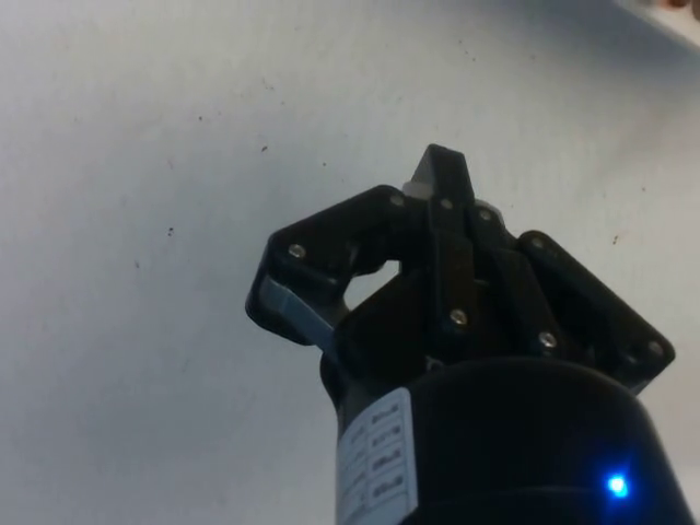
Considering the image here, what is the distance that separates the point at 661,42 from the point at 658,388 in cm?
25.9

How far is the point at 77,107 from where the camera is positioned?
0.38 metres

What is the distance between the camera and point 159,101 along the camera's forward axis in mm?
378

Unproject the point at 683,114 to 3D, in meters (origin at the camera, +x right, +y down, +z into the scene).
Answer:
(0.202, -0.098, 0.410)

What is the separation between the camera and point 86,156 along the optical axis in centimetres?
38.9

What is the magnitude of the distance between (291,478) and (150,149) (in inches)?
10.80

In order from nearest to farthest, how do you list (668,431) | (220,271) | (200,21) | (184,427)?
1. (200,21)
2. (220,271)
3. (184,427)
4. (668,431)

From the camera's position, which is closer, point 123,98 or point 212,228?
point 123,98

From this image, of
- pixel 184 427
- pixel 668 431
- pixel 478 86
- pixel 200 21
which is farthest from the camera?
pixel 668 431

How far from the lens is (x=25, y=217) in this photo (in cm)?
40.2

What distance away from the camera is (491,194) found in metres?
0.42

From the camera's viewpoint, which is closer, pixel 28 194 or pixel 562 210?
pixel 28 194

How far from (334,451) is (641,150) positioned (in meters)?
0.30

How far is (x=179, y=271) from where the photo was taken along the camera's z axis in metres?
0.43

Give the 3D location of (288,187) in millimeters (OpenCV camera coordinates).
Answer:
(-39, -53, 409)

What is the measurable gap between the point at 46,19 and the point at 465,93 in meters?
0.23

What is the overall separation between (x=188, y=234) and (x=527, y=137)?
21.8 cm

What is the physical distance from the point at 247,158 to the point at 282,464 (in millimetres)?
244

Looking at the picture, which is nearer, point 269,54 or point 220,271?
point 269,54

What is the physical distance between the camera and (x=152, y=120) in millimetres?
383

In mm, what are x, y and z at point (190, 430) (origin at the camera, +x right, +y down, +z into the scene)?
(-118, 114, 488)

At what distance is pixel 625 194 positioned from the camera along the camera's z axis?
432mm

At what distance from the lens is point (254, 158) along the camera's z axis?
15.68 inches
